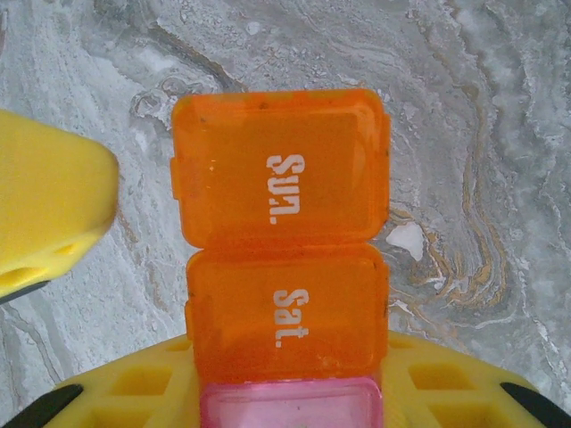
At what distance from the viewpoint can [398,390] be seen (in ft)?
0.203

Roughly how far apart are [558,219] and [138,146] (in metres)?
0.269

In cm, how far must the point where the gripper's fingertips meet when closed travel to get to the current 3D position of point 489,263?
13.8

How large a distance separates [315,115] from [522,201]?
16.8 centimetres

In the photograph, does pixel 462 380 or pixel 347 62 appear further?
pixel 347 62

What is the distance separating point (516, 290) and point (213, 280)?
0.173m

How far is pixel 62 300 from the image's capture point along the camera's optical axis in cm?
26.3

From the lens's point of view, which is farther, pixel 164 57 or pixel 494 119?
pixel 164 57

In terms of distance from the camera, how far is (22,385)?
263mm

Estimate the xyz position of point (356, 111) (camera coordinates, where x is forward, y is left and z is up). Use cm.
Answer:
(6.3, -1.3, 1.9)

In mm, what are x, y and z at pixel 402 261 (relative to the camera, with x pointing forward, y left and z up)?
(195, -65, -27)

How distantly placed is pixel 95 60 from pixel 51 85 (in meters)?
0.050

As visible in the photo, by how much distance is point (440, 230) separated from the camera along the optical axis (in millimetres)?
191

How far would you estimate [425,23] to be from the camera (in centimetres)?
21.0

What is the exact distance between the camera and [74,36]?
11.78 inches

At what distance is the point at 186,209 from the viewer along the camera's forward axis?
65 mm

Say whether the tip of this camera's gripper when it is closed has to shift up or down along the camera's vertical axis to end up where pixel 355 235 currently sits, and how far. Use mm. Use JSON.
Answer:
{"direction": "up", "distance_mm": 31}

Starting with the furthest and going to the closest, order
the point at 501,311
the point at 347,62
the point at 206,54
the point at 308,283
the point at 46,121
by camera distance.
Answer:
the point at 46,121
the point at 206,54
the point at 347,62
the point at 501,311
the point at 308,283

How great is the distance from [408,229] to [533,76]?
107 mm

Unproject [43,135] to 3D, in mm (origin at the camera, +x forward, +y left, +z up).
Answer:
(69, 49, 16)

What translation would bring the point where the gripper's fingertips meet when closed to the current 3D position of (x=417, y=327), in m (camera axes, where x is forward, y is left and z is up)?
(0.095, -0.070, -0.026)

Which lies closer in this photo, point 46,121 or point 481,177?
point 481,177

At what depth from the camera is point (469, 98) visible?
0.644ft

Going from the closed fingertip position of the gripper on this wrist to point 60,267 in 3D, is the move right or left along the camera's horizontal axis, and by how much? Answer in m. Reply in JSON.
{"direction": "left", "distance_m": 0.052}

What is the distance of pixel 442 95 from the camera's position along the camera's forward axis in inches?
7.90

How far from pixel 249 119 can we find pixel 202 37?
0.234 metres

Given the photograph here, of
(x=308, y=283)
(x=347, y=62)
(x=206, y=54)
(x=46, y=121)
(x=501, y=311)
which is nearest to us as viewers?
(x=308, y=283)
